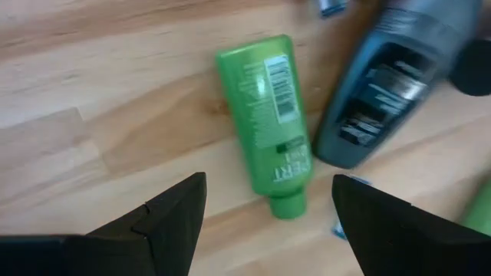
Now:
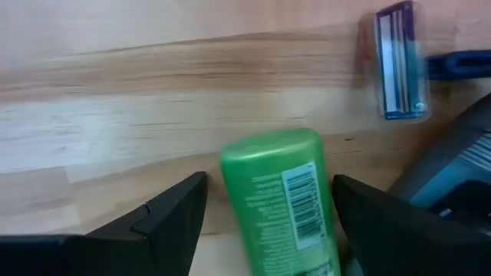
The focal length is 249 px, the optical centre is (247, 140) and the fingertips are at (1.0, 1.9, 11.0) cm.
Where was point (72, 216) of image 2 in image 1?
[91, 150]
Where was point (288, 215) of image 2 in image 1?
[270, 96]
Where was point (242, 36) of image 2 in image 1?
out of view
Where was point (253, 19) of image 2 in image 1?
out of view
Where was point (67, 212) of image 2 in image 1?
[86, 147]
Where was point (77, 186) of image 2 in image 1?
[90, 122]
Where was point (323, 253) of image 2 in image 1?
[298, 128]
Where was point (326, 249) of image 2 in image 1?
[299, 125]
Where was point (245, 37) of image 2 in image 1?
out of view
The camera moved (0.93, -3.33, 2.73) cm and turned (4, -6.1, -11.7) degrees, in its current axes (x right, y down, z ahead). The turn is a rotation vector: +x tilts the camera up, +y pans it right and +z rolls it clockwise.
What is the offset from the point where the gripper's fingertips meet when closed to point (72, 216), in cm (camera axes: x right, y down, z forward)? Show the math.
Match in image 1: (91, 150)
Lens distortion: small
Corrected for the turn = (91, 150) rotated by (-4, 6.1, 11.7) degrees = (125, 139)
Parallax in y = 139 - 216 = -77 px
Pixels from centre = 139 - 140 = -1 px
Depth = (focal length * move down - pixels from centre * move ahead) / parallax = (249 * (-3.33) - (-1) * 2.73) / (-77) = (-829.17 - (-2.73)) / (-77) = -826.44 / (-77) = 10.7 cm
Right of the camera = (x - centre x) * depth / focal length = (72 - 247) * 10.7 / 249 = -7.5 cm
Down from the camera = (y - centre y) * depth / focal length = (216 - 140) * 10.7 / 249 = 3.3 cm
Offset = (right, down, depth) - fingertips = (-7.5, 3.3, 10.7) - (1.0, 1.9, 11.0) = (-8.5, 1.4, -0.3) cm
Between the fingers? no
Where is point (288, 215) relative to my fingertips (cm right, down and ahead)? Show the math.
Match in image 1: (270, 96)
Lens distortion: small
Corrected for the turn = (270, 96) rotated by (-4, 6.1, 11.7) degrees = (303, 121)
Parallax in y = 121 - 215 = -94 px
Pixels from centre = 121 - 140 = -19 px
Depth = (focal length * move down - pixels from centre * move ahead) / parallax = (249 * (-3.33) - (-19) * 2.73) / (-94) = (-829.17 - (-51.87)) / (-94) = -777.3 / (-94) = 8.3 cm
Right of the camera = (x - centre x) * depth / focal length = (288 - 247) * 8.3 / 249 = 1.4 cm
Down from the camera = (y - centre y) * depth / focal length = (215 - 140) * 8.3 / 249 = 2.5 cm
Offset = (right, down, depth) - fingertips = (1.4, 2.5, 8.3) - (1.0, 1.9, 11.0) = (0.4, 0.6, -2.7) cm
Between the fingers? maybe
